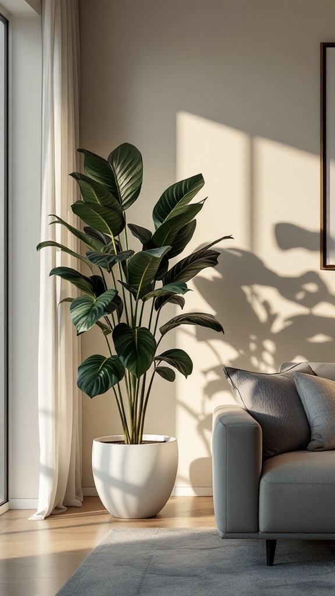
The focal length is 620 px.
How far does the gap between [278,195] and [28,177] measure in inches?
58.1

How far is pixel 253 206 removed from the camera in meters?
3.74

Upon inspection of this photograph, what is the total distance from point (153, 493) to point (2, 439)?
898 millimetres

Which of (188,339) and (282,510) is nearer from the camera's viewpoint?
(282,510)

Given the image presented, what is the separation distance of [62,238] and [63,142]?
1.74ft

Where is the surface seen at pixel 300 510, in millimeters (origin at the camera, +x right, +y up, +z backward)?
(505, -808, -2357)

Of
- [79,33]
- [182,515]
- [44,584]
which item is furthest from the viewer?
[79,33]

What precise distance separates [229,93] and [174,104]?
0.34m

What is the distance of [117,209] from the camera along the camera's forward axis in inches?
123

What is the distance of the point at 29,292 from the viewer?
3.44m

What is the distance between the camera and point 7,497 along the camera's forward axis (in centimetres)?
341

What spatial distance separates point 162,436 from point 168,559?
92 cm

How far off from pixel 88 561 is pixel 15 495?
1043 millimetres

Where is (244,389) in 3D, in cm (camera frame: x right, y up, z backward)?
(35, -41, -281)

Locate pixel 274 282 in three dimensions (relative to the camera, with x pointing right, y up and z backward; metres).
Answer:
(0.64, 0.09, -3.72)

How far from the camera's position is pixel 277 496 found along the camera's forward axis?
2365mm

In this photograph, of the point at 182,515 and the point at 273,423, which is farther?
the point at 182,515

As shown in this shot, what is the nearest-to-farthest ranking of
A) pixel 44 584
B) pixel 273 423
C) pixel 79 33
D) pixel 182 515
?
pixel 44 584 → pixel 273 423 → pixel 182 515 → pixel 79 33

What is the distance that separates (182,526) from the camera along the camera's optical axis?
9.96ft

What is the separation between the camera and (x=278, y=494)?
237 centimetres

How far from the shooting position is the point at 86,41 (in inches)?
150

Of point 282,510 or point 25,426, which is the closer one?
point 282,510

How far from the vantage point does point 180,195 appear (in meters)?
3.17
